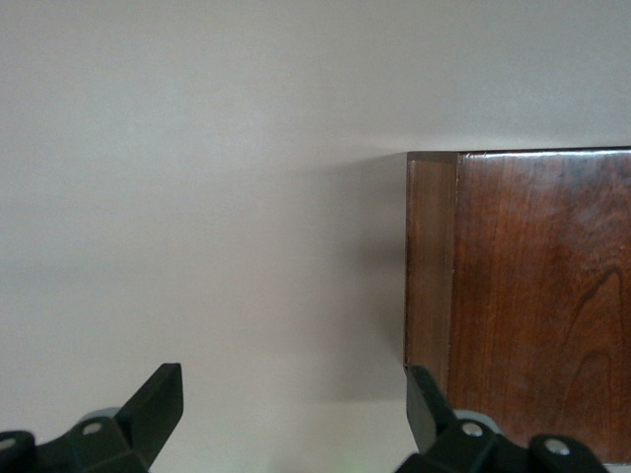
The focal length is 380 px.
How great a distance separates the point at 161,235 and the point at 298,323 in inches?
10.03

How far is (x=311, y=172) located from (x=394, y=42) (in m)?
0.212

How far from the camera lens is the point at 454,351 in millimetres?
391

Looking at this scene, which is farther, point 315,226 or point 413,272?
point 315,226

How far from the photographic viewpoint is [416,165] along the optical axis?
505mm

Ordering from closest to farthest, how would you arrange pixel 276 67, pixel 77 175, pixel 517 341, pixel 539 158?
1. pixel 539 158
2. pixel 517 341
3. pixel 276 67
4. pixel 77 175

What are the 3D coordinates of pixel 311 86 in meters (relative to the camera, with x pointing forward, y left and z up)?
(0.537, 0.011, 0.218)

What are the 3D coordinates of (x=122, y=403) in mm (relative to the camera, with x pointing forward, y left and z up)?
(650, 336, -279)

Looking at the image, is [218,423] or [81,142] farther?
[218,423]

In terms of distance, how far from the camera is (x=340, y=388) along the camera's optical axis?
25.19 inches

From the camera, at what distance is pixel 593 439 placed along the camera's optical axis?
1.356 feet

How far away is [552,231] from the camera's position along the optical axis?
14.25 inches

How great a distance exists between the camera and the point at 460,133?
1.797 feet

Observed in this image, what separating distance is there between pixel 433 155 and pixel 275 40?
27.9cm

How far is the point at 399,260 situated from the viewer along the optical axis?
1.937 ft

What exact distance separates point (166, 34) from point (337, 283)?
43.3 centimetres

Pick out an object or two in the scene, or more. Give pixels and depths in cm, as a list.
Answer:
- box (522, 296): 37.7 cm

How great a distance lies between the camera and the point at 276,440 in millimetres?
664
